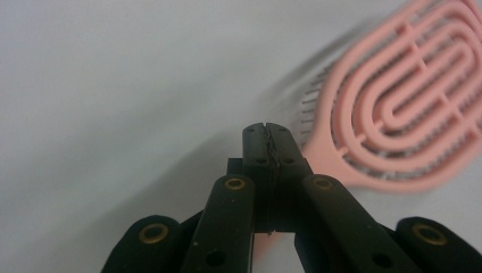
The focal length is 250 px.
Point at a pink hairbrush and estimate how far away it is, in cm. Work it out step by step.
Pixel: (396, 137)
Endpoints: (392, 16), (392, 190)
Size in pixels = 190 - 16 = 174 px
Real size ≈ 8.6 cm
Depth = focal length * real size / size in pixels = 250 * 8.6 / 174 = 12.4 cm
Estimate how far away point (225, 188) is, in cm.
7.2
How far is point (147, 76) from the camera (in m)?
0.14
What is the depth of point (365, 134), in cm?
11.5
